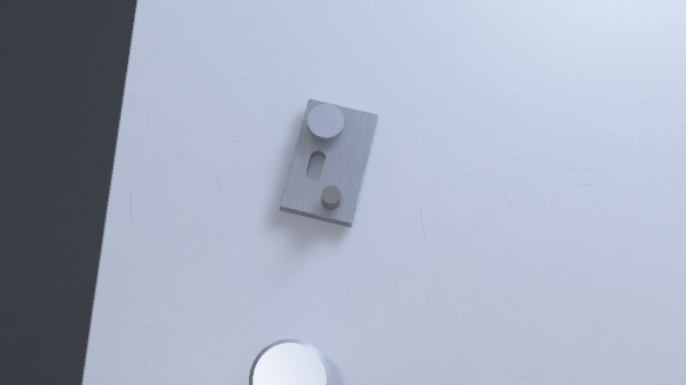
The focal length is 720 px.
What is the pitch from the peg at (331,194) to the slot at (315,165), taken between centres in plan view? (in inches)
1.8

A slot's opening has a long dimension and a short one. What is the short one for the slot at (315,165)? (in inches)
0.7

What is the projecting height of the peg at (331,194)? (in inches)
1.0

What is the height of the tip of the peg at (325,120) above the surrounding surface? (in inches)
0.5

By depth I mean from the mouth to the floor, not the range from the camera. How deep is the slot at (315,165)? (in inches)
0.5

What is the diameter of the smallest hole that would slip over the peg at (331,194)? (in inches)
0.8

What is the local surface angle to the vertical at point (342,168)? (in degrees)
90

